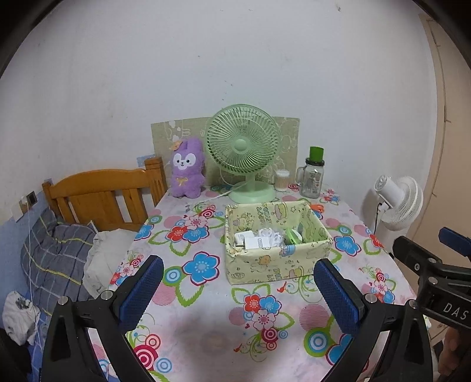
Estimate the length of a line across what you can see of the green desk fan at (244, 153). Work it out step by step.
Physical size: about 20.3 cm
Edge pixels: (208, 153), (277, 153)
Apparent size = 277 - 208 = 69 px
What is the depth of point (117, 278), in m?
0.33
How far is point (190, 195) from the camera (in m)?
0.66
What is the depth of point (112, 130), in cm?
61.0
